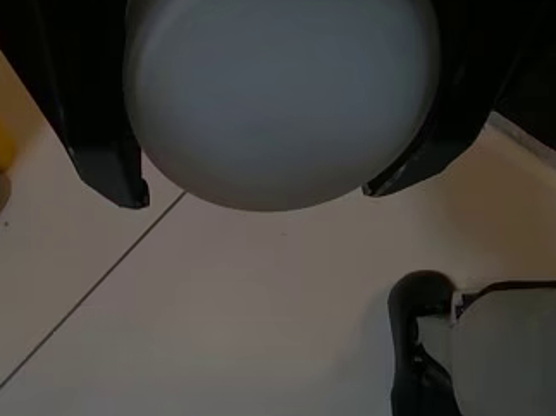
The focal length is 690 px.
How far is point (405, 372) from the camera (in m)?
0.582
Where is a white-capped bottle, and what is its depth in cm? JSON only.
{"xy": [281, 54], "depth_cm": 7.3}
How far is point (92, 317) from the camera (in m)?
0.646
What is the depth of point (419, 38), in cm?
7.3
